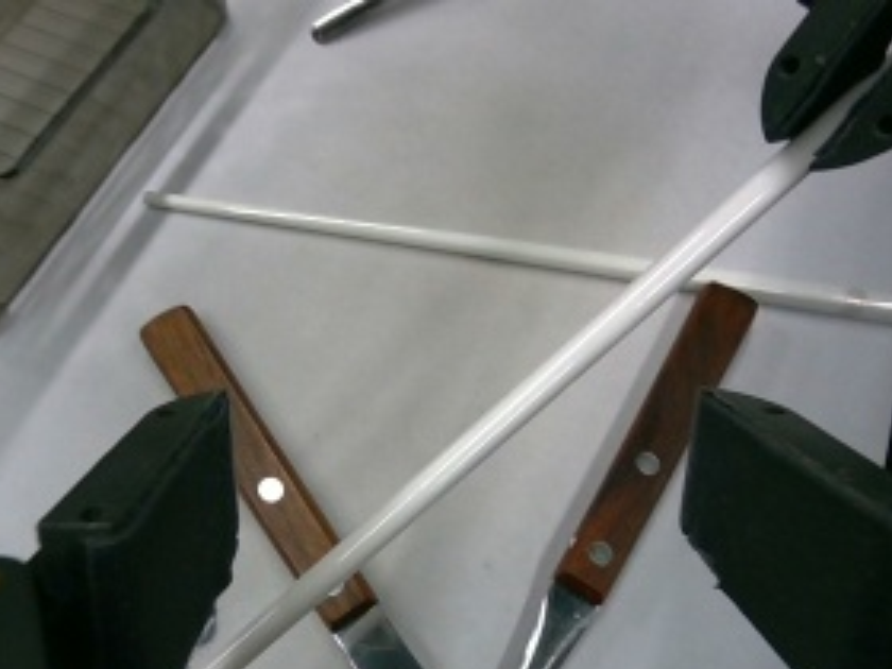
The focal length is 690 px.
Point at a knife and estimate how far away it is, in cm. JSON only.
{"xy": [715, 326], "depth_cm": 19.0}
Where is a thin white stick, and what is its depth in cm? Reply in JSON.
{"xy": [817, 297], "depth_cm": 20.3}
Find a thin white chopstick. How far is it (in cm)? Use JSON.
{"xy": [785, 167], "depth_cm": 12.0}
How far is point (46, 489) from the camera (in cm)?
18.2
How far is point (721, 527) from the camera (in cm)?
8.8
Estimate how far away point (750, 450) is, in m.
0.083
